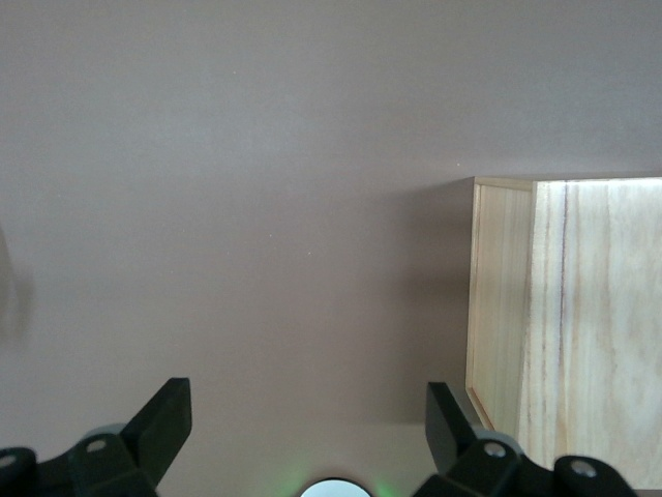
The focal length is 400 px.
1. Checking: how far is the point at [370, 308] from my camera right now, in centimeters? Format: JSON
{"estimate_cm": 64.2}
2. What is the distance between the point at [370, 308] and the point at [250, 60], measured point to point, in centimeters? Format: JSON
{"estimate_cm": 41.3}
3. Taking 50cm as the threshold, is the point at [374, 432] beyond it from the camera? Format: JSON
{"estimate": true}
4. What's the distance from my viewpoint to the point at [426, 216], in centimeters? Format: JSON
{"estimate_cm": 60.8}
5. What's the distance from my viewpoint to the point at [316, 270], in centimeters? Format: JSON
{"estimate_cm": 63.5}
6. At what distance from the camera does the point at [250, 60] appear, in centimeters? Format: JSON
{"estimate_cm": 57.8}
7. Tell me the distance from the viewpoint to the point at [336, 328]. I need it in centimeters. Format: JSON
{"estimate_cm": 65.2}
8. Work out how far the point at [642, 382] is from the camera's viewpoint. I need it in centimeters. Format: JSON
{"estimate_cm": 42.1}
